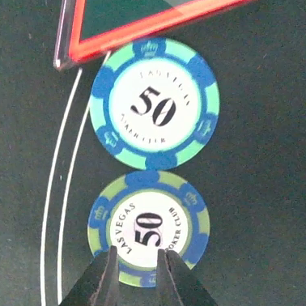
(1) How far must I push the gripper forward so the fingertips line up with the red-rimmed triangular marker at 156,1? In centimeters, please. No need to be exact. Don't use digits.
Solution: three centimetres
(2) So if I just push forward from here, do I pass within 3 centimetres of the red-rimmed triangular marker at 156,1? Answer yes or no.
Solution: no
